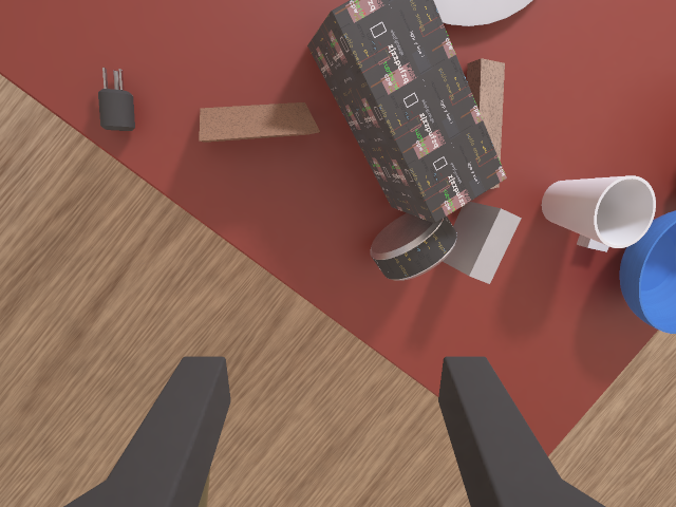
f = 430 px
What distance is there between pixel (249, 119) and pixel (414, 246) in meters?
0.188 metres
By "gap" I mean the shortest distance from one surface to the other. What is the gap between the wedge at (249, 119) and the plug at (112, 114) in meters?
0.056 metres
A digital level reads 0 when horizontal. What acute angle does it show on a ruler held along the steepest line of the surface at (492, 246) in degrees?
0 degrees
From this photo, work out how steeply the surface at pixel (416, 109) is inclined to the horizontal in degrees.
0 degrees
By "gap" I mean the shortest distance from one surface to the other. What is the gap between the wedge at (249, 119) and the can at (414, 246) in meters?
0.127 metres
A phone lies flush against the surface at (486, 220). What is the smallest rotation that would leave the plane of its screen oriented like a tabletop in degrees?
90 degrees
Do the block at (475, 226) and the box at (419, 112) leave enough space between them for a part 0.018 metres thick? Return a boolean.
true
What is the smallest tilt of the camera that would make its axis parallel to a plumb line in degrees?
19 degrees
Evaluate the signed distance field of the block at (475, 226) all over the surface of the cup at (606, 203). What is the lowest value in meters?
0.067 metres
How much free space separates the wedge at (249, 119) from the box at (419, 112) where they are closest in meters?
0.028 metres
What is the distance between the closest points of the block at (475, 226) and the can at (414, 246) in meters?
0.024 metres
